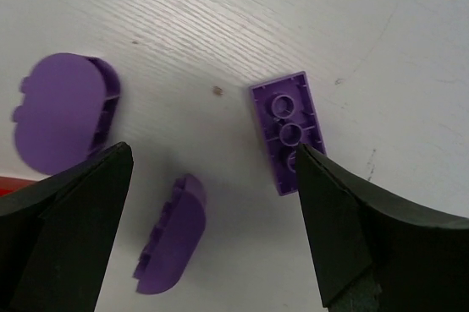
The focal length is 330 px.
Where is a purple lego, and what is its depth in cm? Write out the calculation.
Pixel: (282, 100)
Endpoints: (265, 140), (318, 126)
Size in pixels = √((318 − 265)² + (140 − 126)²) = 55 px
True size ≈ 3.0 cm
Distance = focal length × true size / size in pixels = 330 × 3.0 / 55 = 18.0 cm
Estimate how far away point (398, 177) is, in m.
0.211
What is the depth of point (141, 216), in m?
0.205
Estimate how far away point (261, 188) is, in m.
0.207
